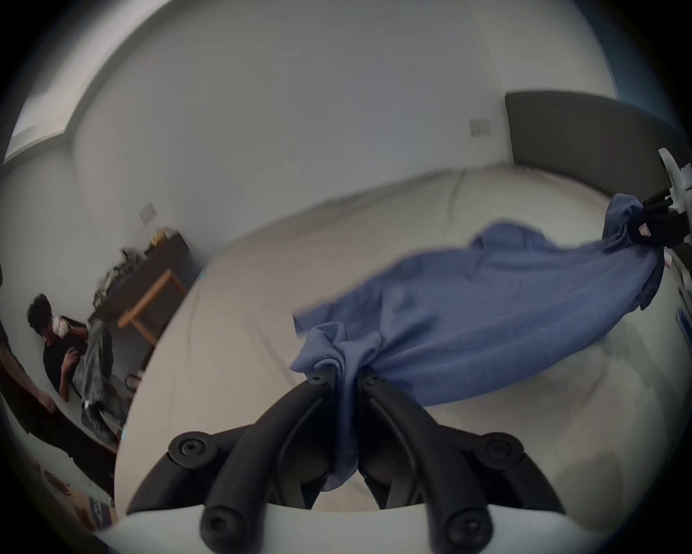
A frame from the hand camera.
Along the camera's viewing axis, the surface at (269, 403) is 28 centimeters out.
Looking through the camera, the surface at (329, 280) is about 50 centimeters away.
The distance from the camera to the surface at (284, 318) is 44 centimeters.
